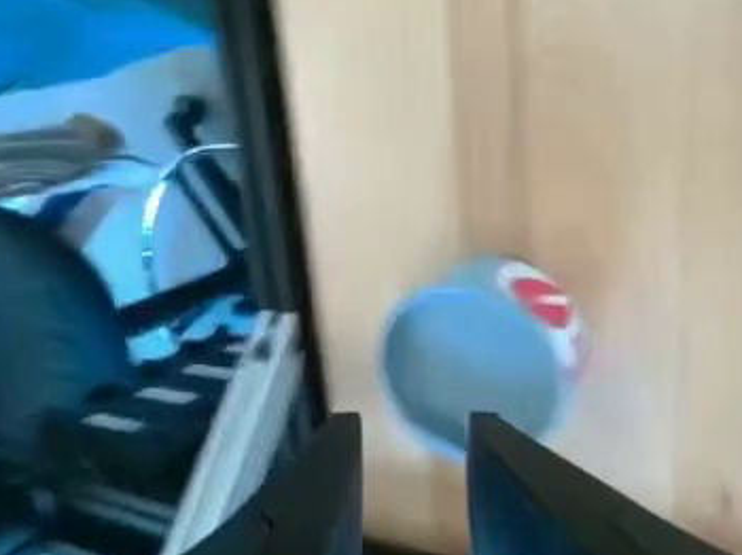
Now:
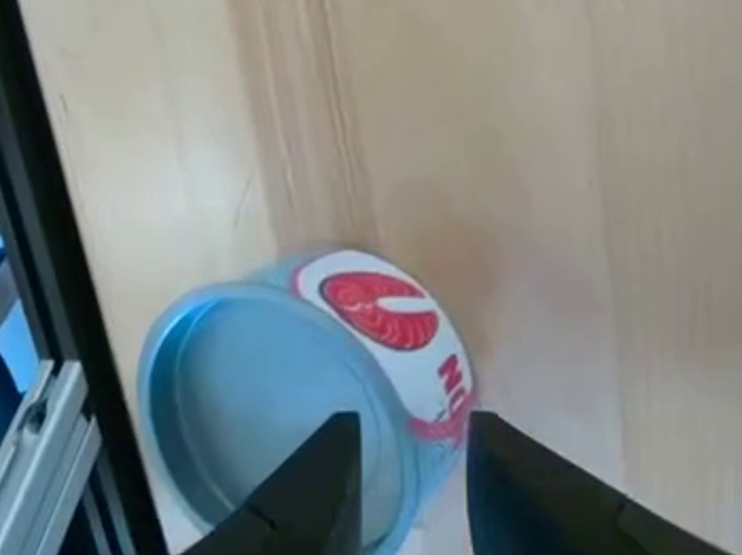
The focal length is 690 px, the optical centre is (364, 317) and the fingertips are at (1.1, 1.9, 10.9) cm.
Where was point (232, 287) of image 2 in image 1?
[454, 286]
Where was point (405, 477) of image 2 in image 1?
[556, 398]
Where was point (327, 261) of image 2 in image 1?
[509, 269]
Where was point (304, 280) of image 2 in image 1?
[500, 281]
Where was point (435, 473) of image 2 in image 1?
[569, 397]
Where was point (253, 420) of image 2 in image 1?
[453, 360]
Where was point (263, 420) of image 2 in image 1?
[458, 361]
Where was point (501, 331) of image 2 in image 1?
[608, 317]
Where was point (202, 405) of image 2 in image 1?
[416, 349]
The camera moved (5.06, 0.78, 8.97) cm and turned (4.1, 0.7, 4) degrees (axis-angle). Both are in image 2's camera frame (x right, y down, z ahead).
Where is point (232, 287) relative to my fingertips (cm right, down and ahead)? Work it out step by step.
Match in image 1: (454, 286)
Lens distortion: small
Without the rotation = (454, 286) rotated by (-4.1, -0.7, -4) degrees = (445, 329)
Parallax in x = 445 - 232 = 213 px
Pixels from centre = 445 - 364 = 81 px
Depth = (focal length * move right - pixels from centre * move ahead) / parallax = (690 * 5.06 - 81 * 8.97) / 213 = (3491.4 - 726.57) / 213 = 2764.83 / 213 = 13.0 cm
Right of the camera = (x - centre x) * depth / focal length = (232 - 364) * 13.0 / 690 = -2.5 cm
Down from the camera = (y - centre y) * depth / focal length = (287 - 317) * 13.0 / 690 = -0.6 cm
From the fingertips = (right, down, depth) - fingertips = (-2.5, -0.6, 13.0) - (1.1, 1.9, 10.9) = (-3.6, -2.5, 2.1) cm
Between the fingers? no
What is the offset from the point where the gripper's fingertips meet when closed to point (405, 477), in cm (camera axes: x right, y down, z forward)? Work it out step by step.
Match in image 1: (556, 398)
Lens distortion: small
Without the rotation = (556, 398) rotated by (-4.1, -0.7, -4) degrees = (556, 435)
Parallax in x = 556 - 405 = 151 px
Pixels from centre = 556 - 364 = 192 px
Depth = (focal length * move right - pixels from centre * move ahead) / parallax = (690 * 5.06 - 192 * 8.97) / 151 = (3491.4 - 1722.24) / 151 = 1769.16 / 151 = 11.7 cm
Right of the camera = (x - centre x) * depth / focal length = (405 - 364) * 11.7 / 690 = 0.7 cm
Down from the camera = (y - centre y) * depth / focal length = (477 - 317) * 11.7 / 690 = 2.7 cm
From the fingertips = (right, down, depth) - fingertips = (0.7, 2.7, 11.7) - (1.1, 1.9, 10.9) = (-0.4, 0.8, 0.8) cm
Between the fingers? maybe
